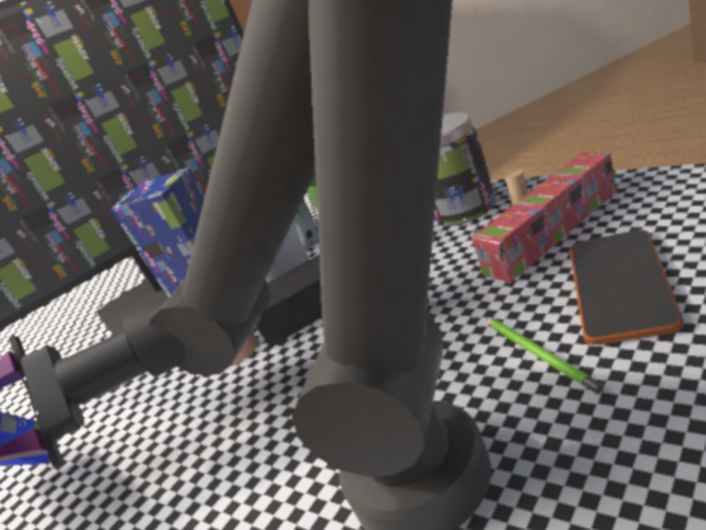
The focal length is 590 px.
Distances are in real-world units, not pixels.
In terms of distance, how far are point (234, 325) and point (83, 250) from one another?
0.411m

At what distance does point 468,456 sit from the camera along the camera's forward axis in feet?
1.253

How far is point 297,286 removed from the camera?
0.670 metres

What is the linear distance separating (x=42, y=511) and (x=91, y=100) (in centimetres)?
50.4

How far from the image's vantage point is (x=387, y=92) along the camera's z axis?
24.7cm

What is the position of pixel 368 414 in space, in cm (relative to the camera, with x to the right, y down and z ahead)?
(0.9, 8.5, 33.5)

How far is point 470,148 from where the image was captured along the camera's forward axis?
70.4 centimetres

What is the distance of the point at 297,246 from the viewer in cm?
73.1

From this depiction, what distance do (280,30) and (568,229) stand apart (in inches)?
17.83

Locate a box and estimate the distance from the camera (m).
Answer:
(544,216), 0.605 m

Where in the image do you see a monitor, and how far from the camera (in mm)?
[63, 133], 799 mm

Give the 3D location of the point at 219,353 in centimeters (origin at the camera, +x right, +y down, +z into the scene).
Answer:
(-11.7, 7.8, 53.2)

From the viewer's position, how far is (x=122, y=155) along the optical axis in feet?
2.759

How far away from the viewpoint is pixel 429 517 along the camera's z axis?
0.366 m

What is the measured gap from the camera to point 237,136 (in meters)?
0.337

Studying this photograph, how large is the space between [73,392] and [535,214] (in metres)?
0.461

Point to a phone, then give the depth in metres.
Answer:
[622, 289], 0.506 metres

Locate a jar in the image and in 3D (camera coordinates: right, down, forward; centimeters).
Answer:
(462, 173), at (13.3, -10.9, 71.0)
